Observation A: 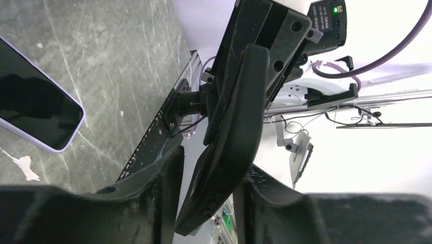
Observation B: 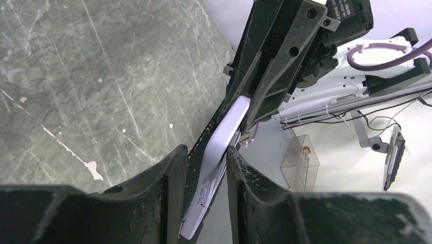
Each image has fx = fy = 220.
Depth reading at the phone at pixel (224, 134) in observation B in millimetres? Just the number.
140
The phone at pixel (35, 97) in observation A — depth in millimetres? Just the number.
253
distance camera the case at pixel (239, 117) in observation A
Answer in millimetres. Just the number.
79
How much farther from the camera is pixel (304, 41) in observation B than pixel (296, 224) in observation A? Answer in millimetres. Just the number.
139
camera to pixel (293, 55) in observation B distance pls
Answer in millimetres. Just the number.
182
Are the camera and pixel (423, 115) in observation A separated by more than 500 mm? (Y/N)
Y.
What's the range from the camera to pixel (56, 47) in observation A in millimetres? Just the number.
295
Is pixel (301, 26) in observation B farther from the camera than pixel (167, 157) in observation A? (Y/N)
Y.
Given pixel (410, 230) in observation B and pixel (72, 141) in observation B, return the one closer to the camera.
pixel (410, 230) in observation B
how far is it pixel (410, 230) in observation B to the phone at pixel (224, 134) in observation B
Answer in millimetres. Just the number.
112
